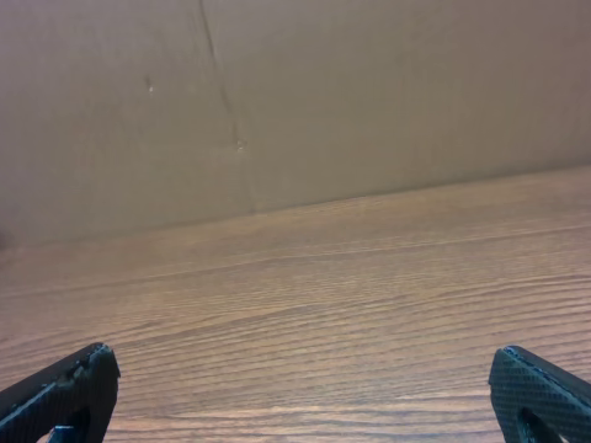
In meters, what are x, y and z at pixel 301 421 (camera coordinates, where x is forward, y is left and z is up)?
(0.294, -0.004, -0.147)

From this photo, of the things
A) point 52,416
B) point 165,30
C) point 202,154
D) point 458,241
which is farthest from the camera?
point 202,154

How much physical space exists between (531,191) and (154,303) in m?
0.517

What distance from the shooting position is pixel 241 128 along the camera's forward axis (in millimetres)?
585

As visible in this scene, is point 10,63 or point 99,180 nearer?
point 10,63

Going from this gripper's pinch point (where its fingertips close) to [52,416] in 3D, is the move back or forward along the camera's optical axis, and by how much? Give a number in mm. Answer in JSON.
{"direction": "back", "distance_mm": 22}

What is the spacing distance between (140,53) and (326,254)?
36.4 cm

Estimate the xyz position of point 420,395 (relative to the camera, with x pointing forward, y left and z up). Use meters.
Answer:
(0.293, -0.093, -0.129)

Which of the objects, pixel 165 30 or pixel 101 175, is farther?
pixel 101 175

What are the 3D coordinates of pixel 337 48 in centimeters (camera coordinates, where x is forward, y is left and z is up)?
(52.4, -5.7, 22.9)

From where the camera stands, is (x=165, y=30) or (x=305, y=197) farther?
(x=305, y=197)

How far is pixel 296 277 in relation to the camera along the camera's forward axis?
464 mm

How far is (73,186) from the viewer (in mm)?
646

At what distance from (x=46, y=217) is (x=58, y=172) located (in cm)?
9.7

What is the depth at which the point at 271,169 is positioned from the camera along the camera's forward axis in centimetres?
61.6

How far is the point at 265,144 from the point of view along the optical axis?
0.596 m

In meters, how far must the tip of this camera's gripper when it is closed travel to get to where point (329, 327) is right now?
0.292

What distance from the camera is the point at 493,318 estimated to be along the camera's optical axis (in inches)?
13.63

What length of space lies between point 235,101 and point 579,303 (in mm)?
468

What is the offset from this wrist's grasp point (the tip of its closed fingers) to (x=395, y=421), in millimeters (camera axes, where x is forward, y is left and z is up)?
(183, -69, -106)

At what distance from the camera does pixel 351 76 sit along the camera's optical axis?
542mm

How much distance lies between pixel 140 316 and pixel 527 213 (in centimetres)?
48.1

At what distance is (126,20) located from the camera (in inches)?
20.27

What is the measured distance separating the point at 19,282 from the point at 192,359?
0.379 metres

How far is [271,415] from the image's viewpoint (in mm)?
303

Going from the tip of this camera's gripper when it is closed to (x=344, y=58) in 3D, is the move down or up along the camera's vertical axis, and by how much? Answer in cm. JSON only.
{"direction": "up", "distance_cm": 25.2}

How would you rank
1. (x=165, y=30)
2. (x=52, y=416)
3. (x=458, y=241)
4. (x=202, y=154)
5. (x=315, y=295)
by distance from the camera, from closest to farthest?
1. (x=52, y=416)
2. (x=315, y=295)
3. (x=458, y=241)
4. (x=165, y=30)
5. (x=202, y=154)
